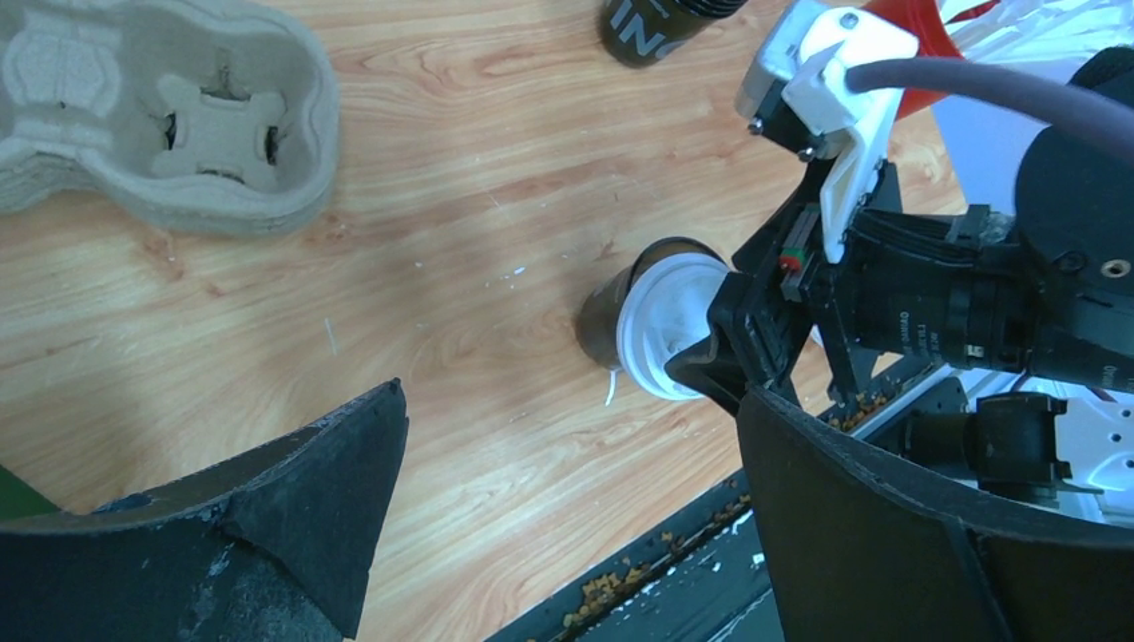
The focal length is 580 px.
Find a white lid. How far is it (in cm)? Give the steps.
Pixel: (663, 317)
Opposite edges: (651, 392), (683, 253)
Apparent span = √((683 - 651)² + (392 - 253)²) = 143 px
Real span ≈ 8.4 cm
Distance = focal length × real span / apparent span = 580 × 8.4 / 143 = 34.1 cm
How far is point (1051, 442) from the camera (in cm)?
43.7
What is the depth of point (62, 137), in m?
0.238
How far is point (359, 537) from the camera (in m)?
0.115
